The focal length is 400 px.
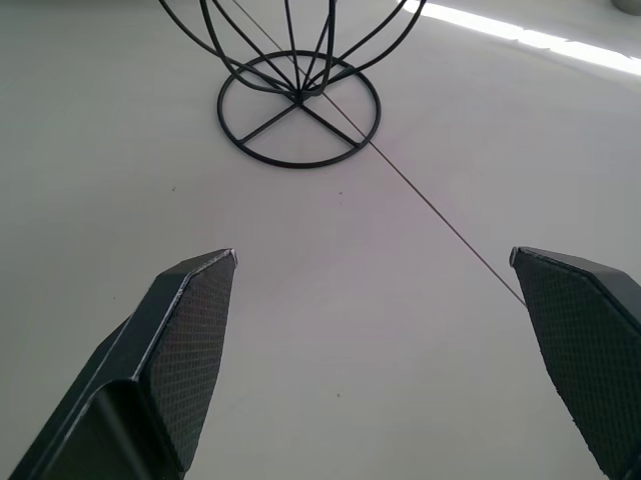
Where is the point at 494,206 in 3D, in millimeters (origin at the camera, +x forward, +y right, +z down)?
(296, 135, -25)

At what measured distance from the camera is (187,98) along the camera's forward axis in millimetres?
338

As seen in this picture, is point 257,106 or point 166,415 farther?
point 257,106

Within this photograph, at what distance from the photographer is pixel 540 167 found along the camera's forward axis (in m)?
0.320

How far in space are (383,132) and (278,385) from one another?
217mm

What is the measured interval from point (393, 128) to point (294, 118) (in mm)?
83

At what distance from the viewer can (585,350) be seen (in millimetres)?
73

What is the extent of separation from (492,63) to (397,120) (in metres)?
0.135

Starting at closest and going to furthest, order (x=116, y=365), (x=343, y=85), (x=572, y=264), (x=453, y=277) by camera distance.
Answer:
(x=116, y=365) < (x=572, y=264) < (x=453, y=277) < (x=343, y=85)

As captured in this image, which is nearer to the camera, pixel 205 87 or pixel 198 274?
pixel 198 274

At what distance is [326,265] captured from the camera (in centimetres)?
26.0

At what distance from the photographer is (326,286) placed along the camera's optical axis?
252mm

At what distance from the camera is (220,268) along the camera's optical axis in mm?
91

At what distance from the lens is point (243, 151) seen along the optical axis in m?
0.309

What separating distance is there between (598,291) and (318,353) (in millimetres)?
179

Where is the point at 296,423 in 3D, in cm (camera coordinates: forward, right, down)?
(21.2, -1.0, 10.0)

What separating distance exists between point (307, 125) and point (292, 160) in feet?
0.132

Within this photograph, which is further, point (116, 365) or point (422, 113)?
point (422, 113)

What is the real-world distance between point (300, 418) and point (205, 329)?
6.16 inches

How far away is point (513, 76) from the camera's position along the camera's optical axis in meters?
0.376

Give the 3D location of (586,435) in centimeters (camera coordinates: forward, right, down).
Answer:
(7.2, 5.0, 3.6)

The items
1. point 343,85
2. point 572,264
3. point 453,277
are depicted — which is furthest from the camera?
point 343,85

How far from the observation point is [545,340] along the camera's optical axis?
87mm
